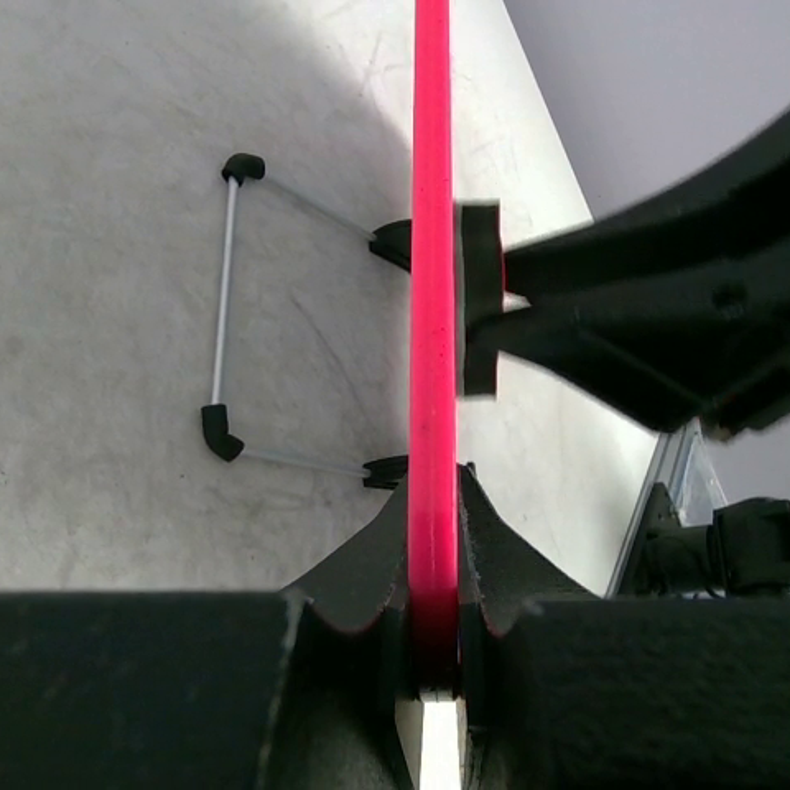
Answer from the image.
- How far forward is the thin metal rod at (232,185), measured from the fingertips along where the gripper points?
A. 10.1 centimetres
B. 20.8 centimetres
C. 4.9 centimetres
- B
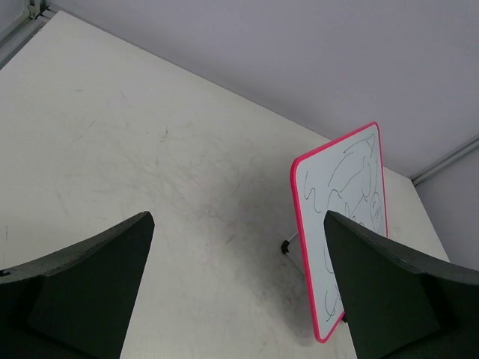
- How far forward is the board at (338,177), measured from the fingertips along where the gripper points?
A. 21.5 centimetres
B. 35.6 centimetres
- A
